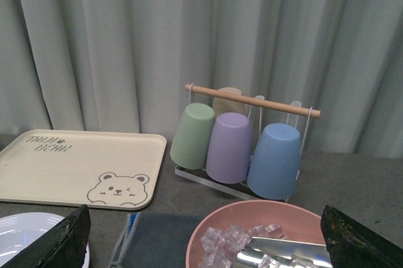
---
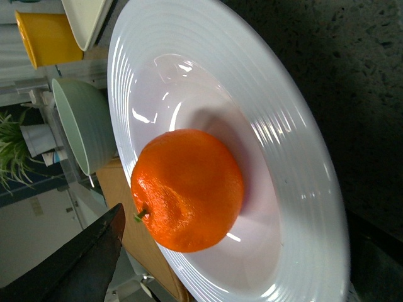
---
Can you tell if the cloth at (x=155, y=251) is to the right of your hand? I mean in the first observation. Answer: No
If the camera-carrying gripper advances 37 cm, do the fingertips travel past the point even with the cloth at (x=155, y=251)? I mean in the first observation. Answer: Yes
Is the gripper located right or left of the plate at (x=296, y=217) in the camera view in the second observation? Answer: Left
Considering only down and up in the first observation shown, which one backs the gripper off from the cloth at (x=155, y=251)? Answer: Up
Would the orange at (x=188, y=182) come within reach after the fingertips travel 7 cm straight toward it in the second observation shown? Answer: Yes
